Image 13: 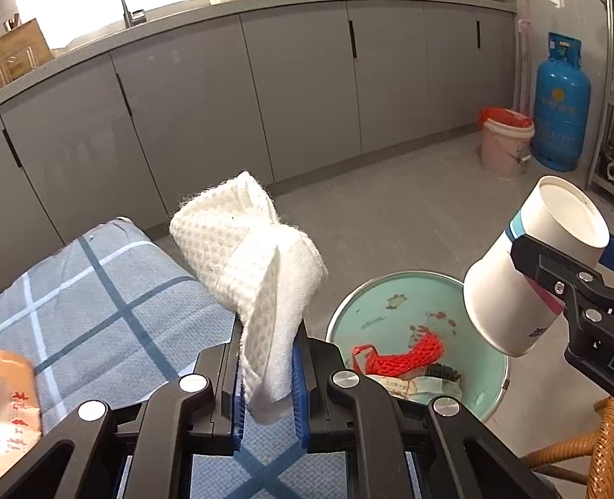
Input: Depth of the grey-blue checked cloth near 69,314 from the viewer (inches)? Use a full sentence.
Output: The camera is 11.2 inches from the grey-blue checked cloth near 69,314.
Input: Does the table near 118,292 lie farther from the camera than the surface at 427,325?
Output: no
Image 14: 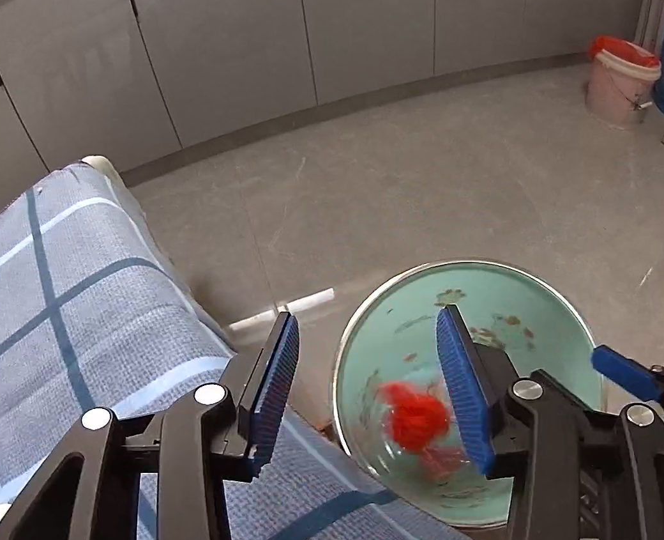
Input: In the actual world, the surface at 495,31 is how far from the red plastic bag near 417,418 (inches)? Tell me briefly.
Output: About 49.7 inches apart.
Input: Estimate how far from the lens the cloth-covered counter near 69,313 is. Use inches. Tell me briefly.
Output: Estimated at 9.0 inches.
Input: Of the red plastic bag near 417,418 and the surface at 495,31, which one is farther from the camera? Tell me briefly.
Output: My answer is the surface at 495,31.
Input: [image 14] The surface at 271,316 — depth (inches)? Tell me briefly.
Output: Somewhere near 31.5 inches.
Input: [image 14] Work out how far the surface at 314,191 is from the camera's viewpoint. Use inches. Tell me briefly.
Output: Looks like 39.3 inches.
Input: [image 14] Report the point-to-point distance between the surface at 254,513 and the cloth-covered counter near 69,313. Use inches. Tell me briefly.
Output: Close to 7.1 inches.
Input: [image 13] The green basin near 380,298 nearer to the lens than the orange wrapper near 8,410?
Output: no
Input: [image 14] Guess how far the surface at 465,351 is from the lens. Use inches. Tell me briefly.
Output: The camera is 3.9 inches from the surface at 465,351.
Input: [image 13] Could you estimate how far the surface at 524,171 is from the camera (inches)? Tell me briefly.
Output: 49.3 inches from the camera.
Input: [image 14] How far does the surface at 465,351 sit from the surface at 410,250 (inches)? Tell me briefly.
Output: About 30.2 inches apart.
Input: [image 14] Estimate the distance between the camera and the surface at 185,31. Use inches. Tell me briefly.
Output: I'd say 31.6 inches.
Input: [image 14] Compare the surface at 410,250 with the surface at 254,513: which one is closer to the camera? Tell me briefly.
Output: the surface at 254,513
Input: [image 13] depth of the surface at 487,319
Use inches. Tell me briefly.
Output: That's 6.7 inches.
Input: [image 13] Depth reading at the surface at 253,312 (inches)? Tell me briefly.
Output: Its depth is about 3.9 inches.
